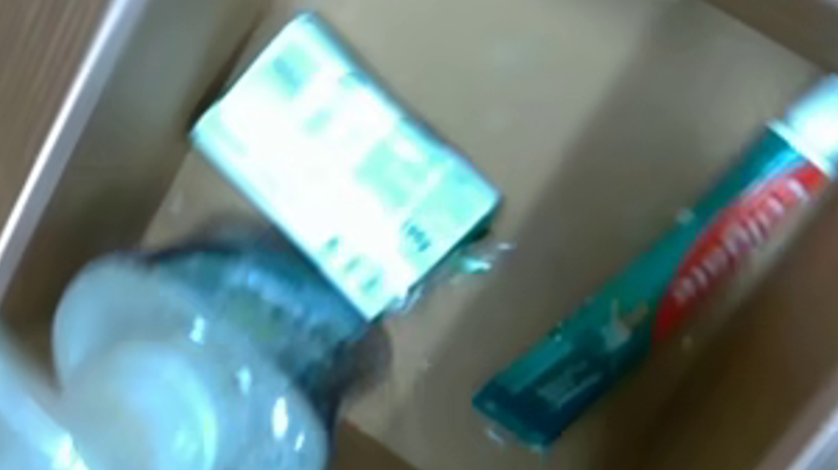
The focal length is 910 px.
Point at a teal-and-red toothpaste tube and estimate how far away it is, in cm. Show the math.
Position in the image: (537, 395)
Endpoints: (659, 237), (710, 293)
Size in the image = √((710 − 659)² + (293 − 237)²) = 76 px
Physical size ≈ 2.3 cm
Depth = focal length × physical size ÷ size in the image = 910 × 2.3 ÷ 76 = 27.5 cm
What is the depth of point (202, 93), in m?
0.302
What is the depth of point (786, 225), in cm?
27.8
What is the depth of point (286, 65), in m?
0.286
